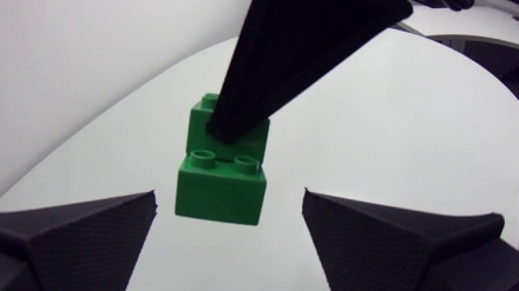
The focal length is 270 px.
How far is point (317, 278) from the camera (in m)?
0.244
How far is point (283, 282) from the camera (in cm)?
25.1
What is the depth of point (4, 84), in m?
0.439
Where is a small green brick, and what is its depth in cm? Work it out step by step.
Location: (219, 185)
Edges: (178, 180), (264, 193)
Size in the image = √((264 − 178)² + (193 − 180)²) = 87 px
Actual size ≈ 3.1 cm
Distance from the camera = focal length × actual size / size in the image = 270 × 3.1 / 87 = 9.6 cm
